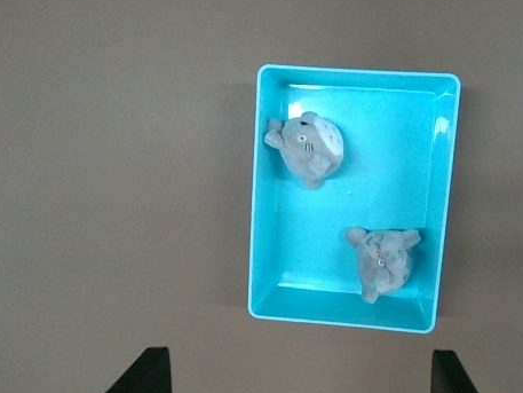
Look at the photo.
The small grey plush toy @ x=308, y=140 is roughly 8.7 cm across.
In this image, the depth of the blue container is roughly 63.0 cm.
